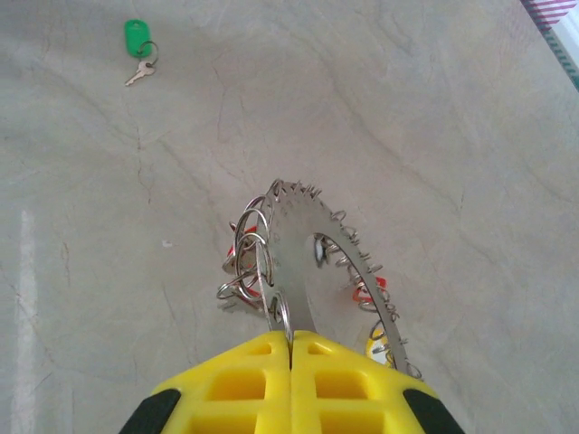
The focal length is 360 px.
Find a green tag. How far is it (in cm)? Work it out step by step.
Location: (137, 33)
Endpoints: (126, 40), (149, 37)
Size in the image = sqrt((149 - 126)^2 + (40 - 37)^2) = 23 px
Real size: about 2.2 cm
Depth = focal length * real size / size in the image = 360 * 2.2 / 23 = 34.4 cm
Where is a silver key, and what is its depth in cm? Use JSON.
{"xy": [143, 70], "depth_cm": 32.8}
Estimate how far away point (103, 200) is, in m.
0.275
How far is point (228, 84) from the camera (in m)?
0.345
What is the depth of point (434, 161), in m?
0.365
